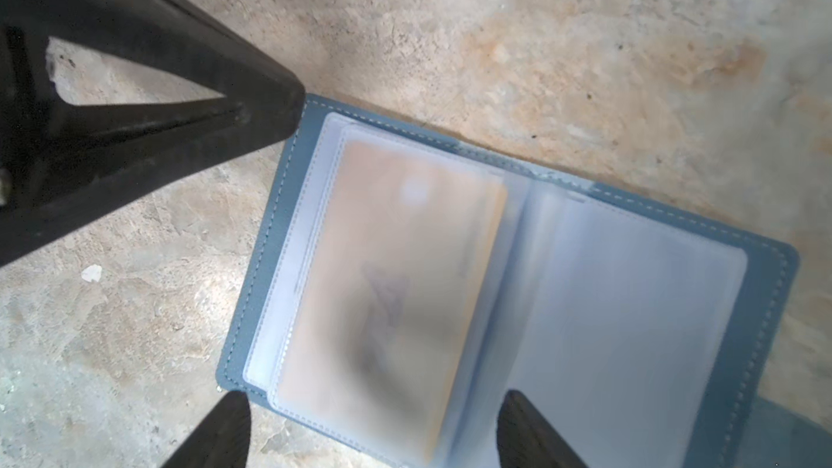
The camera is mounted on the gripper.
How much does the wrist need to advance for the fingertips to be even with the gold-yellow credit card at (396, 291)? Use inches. approximately 1.6 inches
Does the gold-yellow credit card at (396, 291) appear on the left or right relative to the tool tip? right
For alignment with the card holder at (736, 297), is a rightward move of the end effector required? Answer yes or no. yes
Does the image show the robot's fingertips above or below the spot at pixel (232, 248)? below
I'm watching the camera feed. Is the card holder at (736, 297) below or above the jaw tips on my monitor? above
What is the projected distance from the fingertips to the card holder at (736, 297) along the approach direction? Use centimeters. approximately 2.8 centimeters
